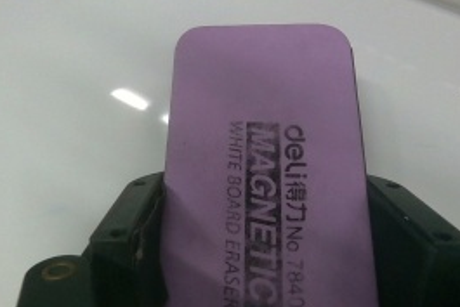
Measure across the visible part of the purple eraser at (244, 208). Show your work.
Real span ≈ 4.3 cm
Endpoints: (165, 208), (367, 208)
Span in pixels = 367 − 165 = 202 px
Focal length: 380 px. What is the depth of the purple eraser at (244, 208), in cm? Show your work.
Depth = focal length × real span / span in pixels = 380 × 4.3 / 202 = 8.1 cm
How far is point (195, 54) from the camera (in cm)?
9.3
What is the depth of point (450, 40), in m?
0.140
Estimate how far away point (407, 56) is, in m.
0.138
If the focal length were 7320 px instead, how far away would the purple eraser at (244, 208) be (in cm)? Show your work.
Depth = focal length × real span / span in pixels = 7320 × 4.3 / 202 = 155.8 cm
